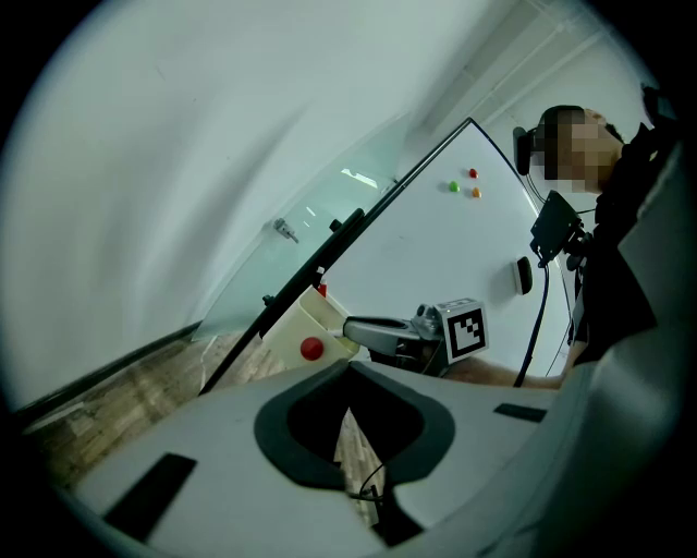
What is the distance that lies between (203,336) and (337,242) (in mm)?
1279

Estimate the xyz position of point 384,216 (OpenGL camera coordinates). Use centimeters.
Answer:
(8.0, 12.7, -32.5)

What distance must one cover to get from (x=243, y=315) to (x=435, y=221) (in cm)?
132.8

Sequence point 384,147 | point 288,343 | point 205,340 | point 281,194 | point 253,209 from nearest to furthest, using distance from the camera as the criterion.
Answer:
point 288,343 → point 253,209 → point 281,194 → point 205,340 → point 384,147

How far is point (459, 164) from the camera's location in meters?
0.34

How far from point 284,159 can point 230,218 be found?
33.4 cm

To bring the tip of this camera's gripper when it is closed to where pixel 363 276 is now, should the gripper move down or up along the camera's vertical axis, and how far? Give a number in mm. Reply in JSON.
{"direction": "up", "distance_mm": 56}

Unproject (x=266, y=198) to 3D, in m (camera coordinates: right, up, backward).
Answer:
(-0.382, 0.375, -0.695)

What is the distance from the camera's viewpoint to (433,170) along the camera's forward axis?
0.33 metres

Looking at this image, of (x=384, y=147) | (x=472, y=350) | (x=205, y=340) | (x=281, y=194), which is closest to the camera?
(x=472, y=350)

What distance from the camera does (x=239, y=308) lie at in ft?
3.43

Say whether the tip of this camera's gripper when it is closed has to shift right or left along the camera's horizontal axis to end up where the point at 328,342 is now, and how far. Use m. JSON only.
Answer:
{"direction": "left", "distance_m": 0.033}

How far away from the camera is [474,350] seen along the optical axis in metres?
0.16

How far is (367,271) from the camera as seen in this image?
32.5cm

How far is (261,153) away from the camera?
1.481 ft

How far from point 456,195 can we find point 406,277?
0.824 ft

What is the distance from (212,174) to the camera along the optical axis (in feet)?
1.17

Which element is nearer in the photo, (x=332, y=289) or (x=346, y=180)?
(x=332, y=289)

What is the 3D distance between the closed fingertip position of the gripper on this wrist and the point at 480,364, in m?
0.20

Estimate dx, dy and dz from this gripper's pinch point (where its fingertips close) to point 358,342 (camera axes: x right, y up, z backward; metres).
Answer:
(0.008, -0.032, -0.097)

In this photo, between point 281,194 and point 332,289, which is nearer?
point 332,289

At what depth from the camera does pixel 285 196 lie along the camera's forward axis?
82.8 cm

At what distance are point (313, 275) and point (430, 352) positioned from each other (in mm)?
230

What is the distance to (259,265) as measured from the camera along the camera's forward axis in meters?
0.96

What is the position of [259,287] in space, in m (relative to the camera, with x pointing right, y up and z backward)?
(-0.606, -0.067, -1.071)

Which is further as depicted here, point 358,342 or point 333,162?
point 333,162

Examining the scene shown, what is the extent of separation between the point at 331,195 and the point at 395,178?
1.05 m
